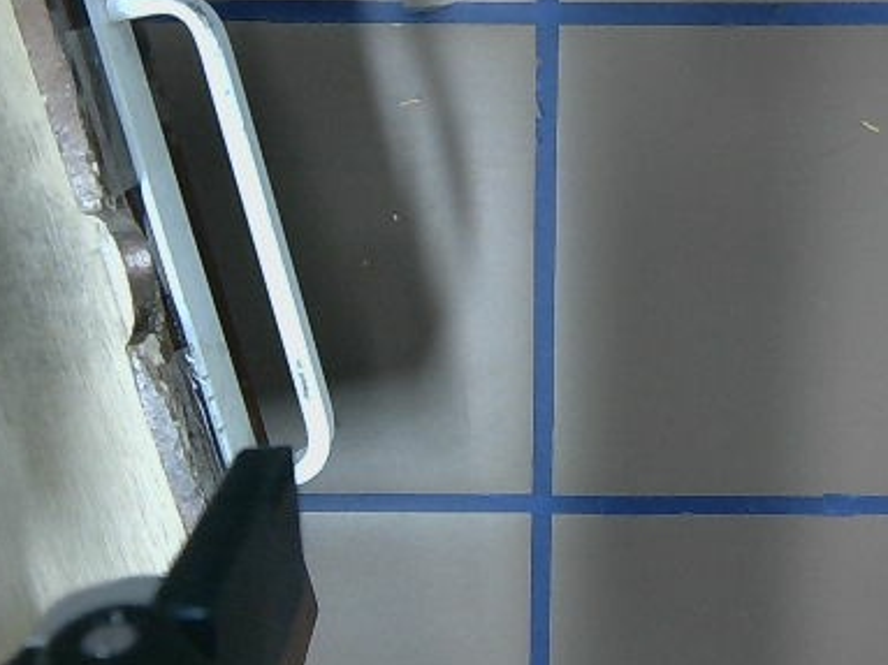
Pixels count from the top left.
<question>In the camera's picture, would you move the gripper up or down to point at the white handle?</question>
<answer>Up</answer>
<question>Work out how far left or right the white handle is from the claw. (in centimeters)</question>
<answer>Left: 14.3 cm</answer>
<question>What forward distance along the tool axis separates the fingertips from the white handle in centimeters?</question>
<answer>17.4 cm</answer>
